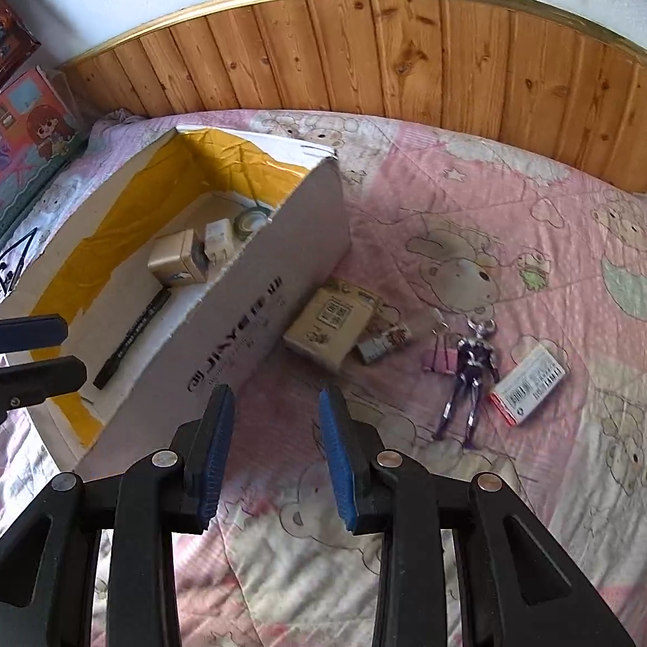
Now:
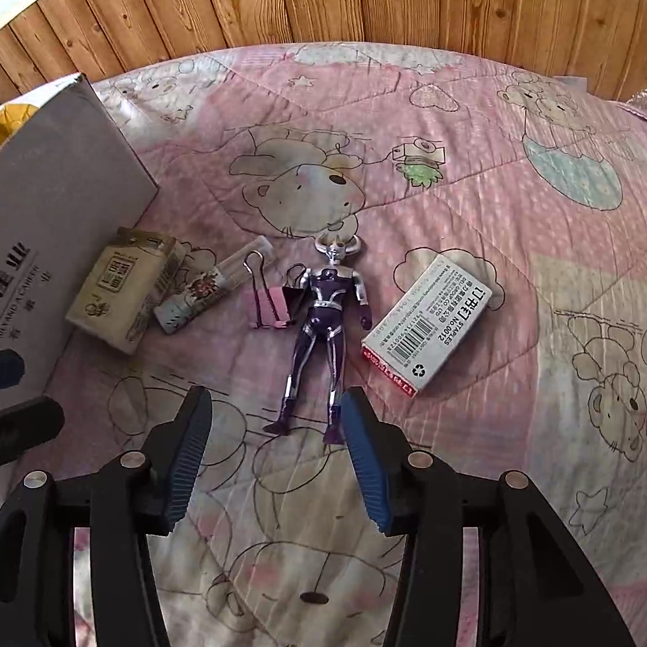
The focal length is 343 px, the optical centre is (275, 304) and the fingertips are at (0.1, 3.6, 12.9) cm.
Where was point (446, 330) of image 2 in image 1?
[537, 391]
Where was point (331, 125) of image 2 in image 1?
[478, 226]
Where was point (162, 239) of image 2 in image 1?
[371, 296]
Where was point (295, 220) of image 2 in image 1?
[454, 300]
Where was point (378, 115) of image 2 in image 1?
[509, 223]
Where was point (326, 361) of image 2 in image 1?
[469, 398]
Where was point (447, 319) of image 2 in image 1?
[538, 384]
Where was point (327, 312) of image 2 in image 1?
[476, 369]
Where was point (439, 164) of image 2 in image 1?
[546, 273]
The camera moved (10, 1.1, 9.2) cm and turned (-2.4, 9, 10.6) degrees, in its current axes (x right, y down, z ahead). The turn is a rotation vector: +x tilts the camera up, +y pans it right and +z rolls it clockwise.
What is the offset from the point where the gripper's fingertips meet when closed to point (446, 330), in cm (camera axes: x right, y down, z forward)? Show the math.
In image 1: (537, 391)
Lens distortion: too large to triangulate
Estimated depth: about 14.8 cm
Right of the camera: about 8.1 cm
Down from the camera: about 1.2 cm
Offset = (right, down, depth) - fingertips = (8.1, 1.2, 14.8) - (0.1, 3.6, 12.9) = (8.0, -2.4, 1.9) cm
Is that point where the fingertips would close? no
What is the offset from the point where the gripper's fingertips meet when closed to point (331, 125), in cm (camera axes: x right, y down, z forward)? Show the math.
In image 1: (478, 226)
Lens distortion: too large to triangulate
Estimated depth: about 23.6 cm
Right of the camera: about 4.4 cm
Down from the camera: about -13.8 cm
Offset = (right, down, depth) - fingertips = (4.4, -13.8, 23.6) - (0.1, 3.6, 12.9) = (4.3, -17.4, 10.7) cm
Is that point where the fingertips would close? no
